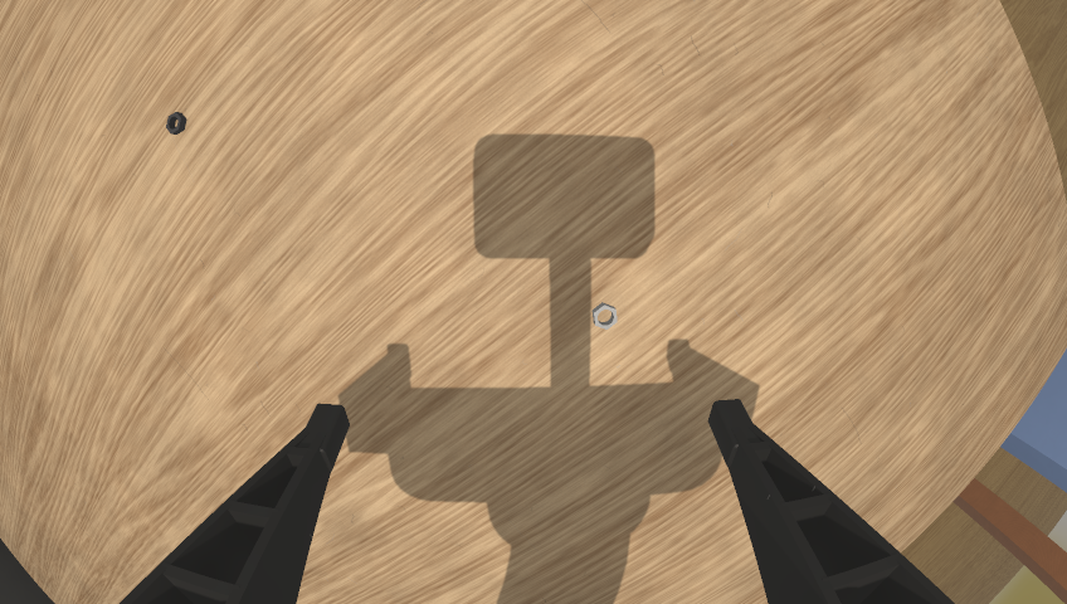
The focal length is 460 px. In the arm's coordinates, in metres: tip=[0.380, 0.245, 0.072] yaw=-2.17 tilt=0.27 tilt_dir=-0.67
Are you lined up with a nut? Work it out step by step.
Nut: pixel (610, 321)
Going straight down, the gripper lands at: (524, 337)
Offset right in the picture ≈ 0.037 m
Offset up in the picture ≈ 0.007 m
Picture right, in the arm's axes = (cos(yaw), sin(yaw)) = (cos(-2.17), sin(-2.17)) = (-0.564, -0.826)
Picture up, in the arm's axes = (-sin(yaw), cos(yaw)) = (0.826, -0.564)
Move = offset right · picture right + offset up · picture up = 0.037 · (-0.564, -0.826) + 0.007 · (0.826, -0.564) = (-0.015, -0.035) m
Goal = tip + move = (0.380, 0.245) + (-0.015, -0.035) = (0.365, 0.210) m
Length of the move = √((-0.015)² + (-0.035)²) = 0.038 m
Lined up (within 0.02 m)? 0.038 ≥ 0.02, so no
